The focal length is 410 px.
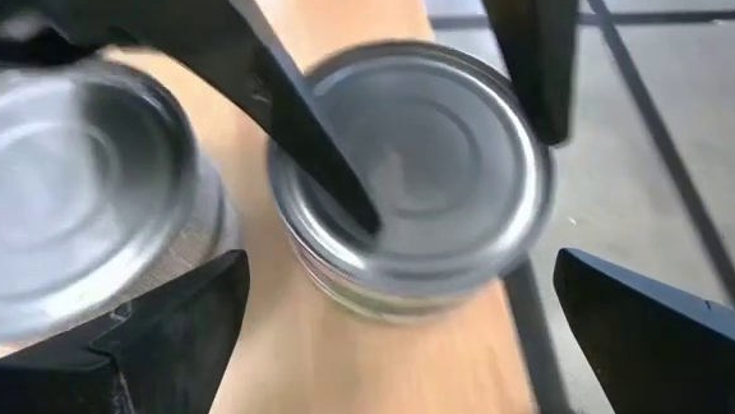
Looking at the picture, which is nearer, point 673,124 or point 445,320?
point 445,320

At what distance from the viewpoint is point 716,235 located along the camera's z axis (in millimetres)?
1317

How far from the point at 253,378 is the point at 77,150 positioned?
0.319 ft

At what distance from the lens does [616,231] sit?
1.297 metres

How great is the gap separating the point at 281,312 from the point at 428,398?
0.215 ft

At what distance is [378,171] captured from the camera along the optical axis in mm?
122

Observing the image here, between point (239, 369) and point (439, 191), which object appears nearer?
point (439, 191)

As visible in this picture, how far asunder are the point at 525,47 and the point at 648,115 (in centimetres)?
173.9

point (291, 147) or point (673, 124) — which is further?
point (673, 124)

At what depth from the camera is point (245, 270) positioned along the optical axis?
0.340ft

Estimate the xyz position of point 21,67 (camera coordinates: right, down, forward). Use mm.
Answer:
(-73, -29, 87)

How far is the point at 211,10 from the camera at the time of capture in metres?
0.082

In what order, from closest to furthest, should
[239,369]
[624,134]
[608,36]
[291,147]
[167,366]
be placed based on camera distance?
[167,366], [291,147], [239,369], [624,134], [608,36]

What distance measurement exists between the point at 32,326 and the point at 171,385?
5.7 centimetres

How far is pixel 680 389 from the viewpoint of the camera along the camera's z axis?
7.1cm

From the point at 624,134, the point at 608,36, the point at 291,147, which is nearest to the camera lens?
the point at 291,147

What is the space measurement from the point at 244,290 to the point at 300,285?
71mm

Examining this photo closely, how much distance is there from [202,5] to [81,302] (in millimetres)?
78

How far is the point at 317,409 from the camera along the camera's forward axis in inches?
6.05

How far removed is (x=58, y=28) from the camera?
0.081 meters

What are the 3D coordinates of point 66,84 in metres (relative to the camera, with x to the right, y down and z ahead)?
(-0.089, -0.036, 0.124)

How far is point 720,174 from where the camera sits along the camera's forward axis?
1.416 m

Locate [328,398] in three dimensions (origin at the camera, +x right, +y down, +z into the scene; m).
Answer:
(-0.014, 0.071, 0.155)
